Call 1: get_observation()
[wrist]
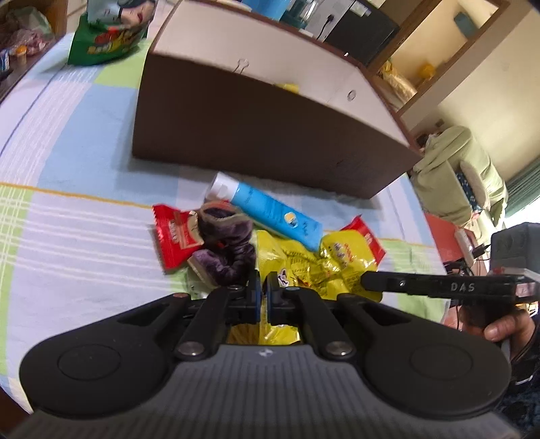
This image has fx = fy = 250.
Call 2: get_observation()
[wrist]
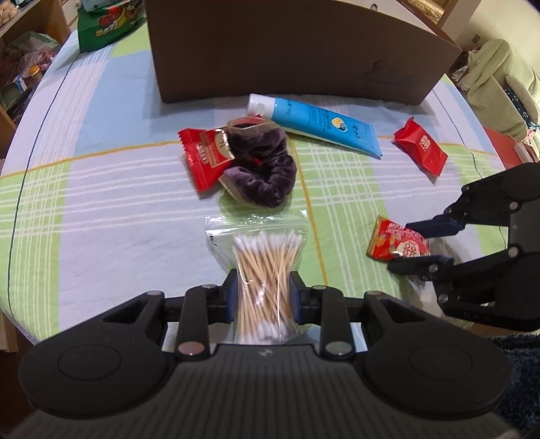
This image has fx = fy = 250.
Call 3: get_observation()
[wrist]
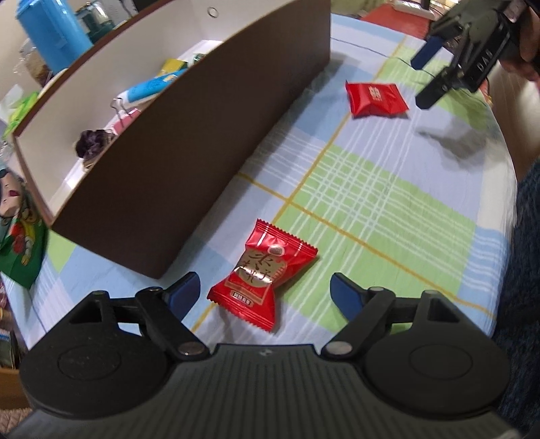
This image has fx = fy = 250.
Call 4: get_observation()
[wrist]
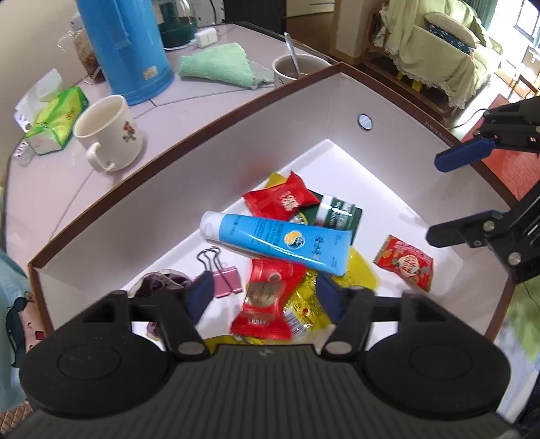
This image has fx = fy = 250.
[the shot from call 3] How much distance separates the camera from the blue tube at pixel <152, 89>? around 10.8 inches
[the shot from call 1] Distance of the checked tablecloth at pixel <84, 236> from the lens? around 6.7 inches
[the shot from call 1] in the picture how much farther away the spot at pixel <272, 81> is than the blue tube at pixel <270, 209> around 6.8 inches
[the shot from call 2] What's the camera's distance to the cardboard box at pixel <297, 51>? around 7.6 inches
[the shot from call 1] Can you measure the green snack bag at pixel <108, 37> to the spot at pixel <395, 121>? around 17.3 inches
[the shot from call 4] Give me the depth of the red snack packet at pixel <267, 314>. around 7.4 inches
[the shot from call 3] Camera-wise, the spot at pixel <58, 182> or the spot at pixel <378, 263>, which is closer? the spot at pixel <378, 263>
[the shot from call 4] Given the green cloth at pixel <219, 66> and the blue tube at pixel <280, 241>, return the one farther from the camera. the green cloth
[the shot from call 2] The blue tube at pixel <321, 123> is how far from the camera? around 8.5 inches
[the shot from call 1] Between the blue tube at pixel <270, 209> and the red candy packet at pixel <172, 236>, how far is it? around 4.0 inches
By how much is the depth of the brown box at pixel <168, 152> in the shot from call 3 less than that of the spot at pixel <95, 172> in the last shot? 6.8 inches
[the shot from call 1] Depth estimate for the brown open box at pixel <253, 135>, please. around 8.9 inches
